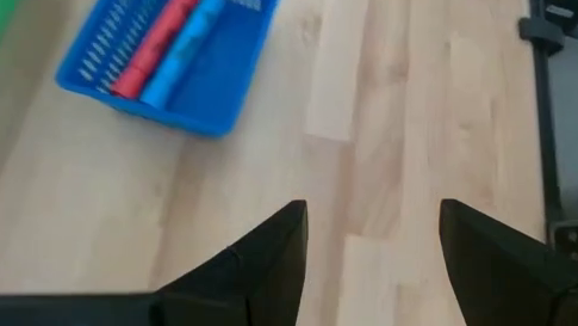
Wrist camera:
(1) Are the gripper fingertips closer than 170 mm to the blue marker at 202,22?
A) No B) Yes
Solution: A
